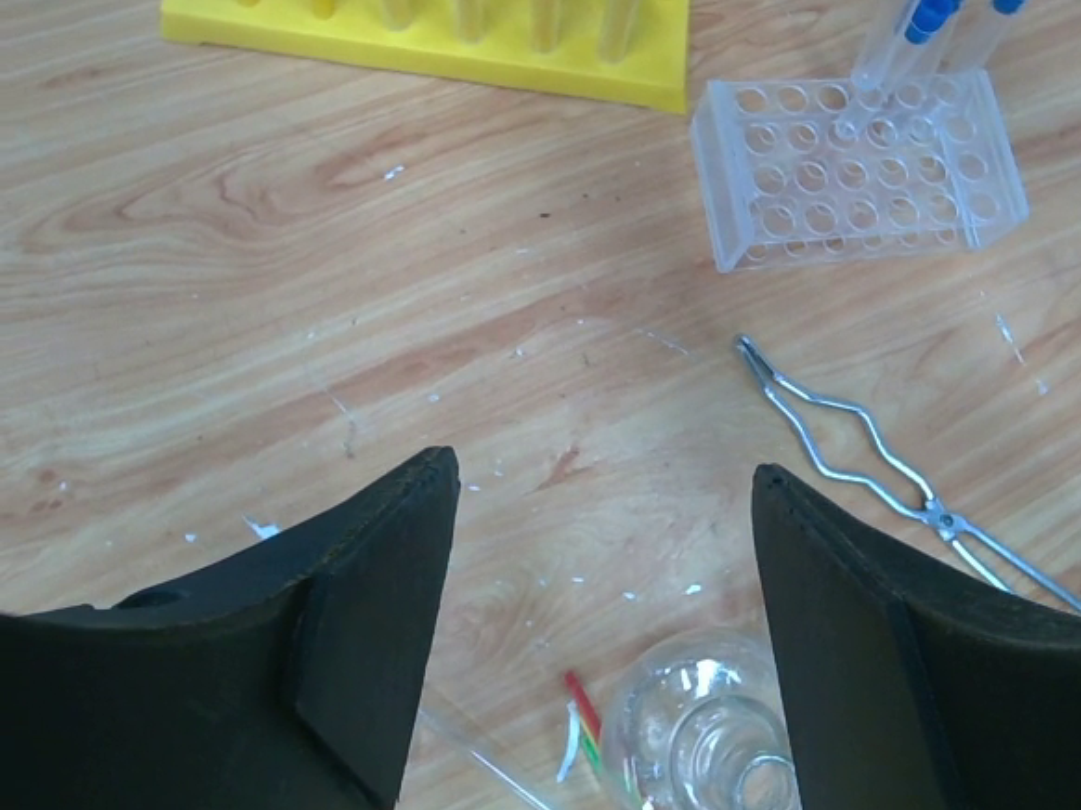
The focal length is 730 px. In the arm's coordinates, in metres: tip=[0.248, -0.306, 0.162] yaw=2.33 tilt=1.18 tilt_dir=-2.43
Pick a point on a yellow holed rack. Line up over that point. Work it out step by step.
Yellow holed rack: at (539, 12)
Spot straight below the gripper: (557, 541)
Offset right in the image ≈ -0.020 m
Offset up in the image ≈ 0.212 m
Image right, in the arm's axes = (cos(yaw), sin(yaw)) = (cos(2.33), sin(2.33)) = (-0.688, 0.725)
Image up, in the arm's axes = (-sin(yaw), cos(yaw)) = (-0.725, -0.688)
Move = offset right * image right + offset up * image up = -0.020 * (-0.688, 0.725) + 0.212 * (-0.725, -0.688) = (-0.140, -0.160) m
Goal = tip + move = (0.248, -0.306) + (-0.140, -0.160) = (0.108, -0.466) m
Length of the move = sqrt((-0.140)^2 + (-0.160)^2) = 0.213 m
Lined up already (within 0.02 m)? 0.213 >= 0.02, so no
